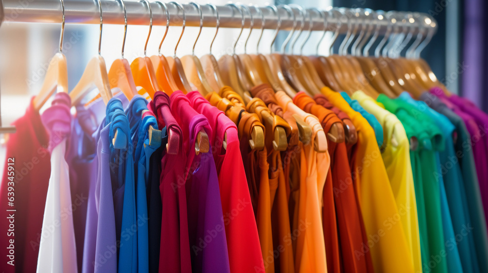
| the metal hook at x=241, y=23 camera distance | 104.0cm |
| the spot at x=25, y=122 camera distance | 86.0cm |
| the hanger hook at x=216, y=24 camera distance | 102.3cm |
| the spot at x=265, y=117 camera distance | 87.3cm |
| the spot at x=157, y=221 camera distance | 81.0cm |
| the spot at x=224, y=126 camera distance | 82.1cm |
